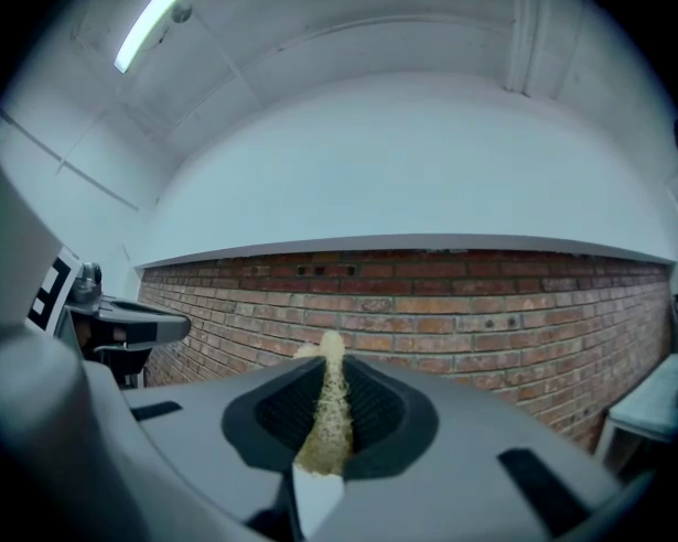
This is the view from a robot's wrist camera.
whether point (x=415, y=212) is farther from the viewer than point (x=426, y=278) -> No.
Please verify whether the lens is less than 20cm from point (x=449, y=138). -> No.
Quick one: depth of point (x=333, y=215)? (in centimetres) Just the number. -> 48.7
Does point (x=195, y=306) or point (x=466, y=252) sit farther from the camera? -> point (x=195, y=306)
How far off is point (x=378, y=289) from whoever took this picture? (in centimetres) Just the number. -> 52.3
